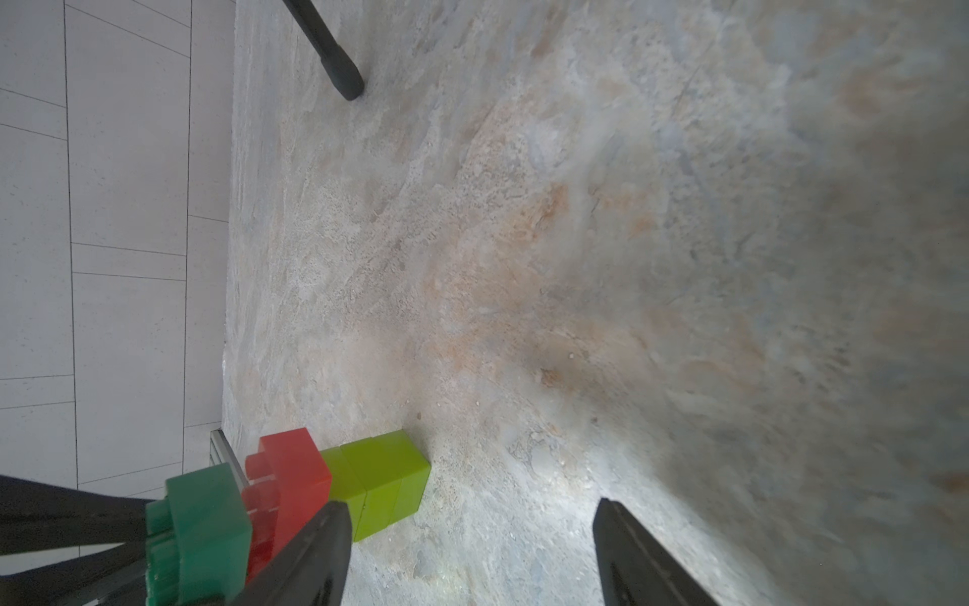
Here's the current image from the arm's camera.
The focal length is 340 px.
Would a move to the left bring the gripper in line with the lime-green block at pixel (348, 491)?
yes

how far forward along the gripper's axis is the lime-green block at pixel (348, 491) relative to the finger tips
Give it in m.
0.046 metres

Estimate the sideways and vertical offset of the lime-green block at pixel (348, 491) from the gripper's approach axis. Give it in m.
left by 0.058 metres, down by 0.050 metres

